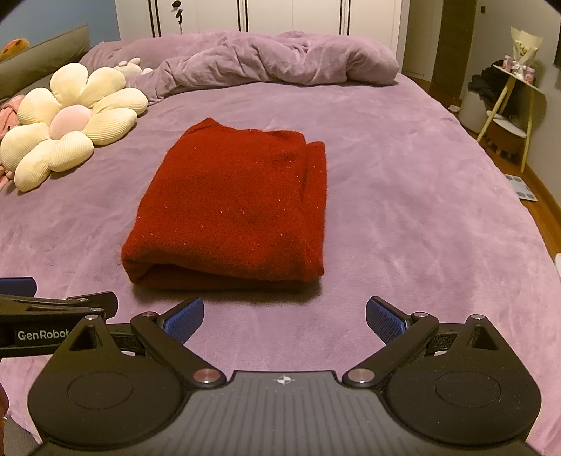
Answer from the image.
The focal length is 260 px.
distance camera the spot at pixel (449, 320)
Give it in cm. 23.7 cm
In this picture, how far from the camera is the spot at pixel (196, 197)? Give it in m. 0.270 m
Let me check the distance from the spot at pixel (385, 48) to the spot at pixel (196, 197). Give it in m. 0.917 m
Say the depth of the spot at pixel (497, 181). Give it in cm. 41.1 cm
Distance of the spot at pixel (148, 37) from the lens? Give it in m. 1.568 m
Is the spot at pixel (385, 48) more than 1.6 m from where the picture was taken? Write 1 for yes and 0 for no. 0
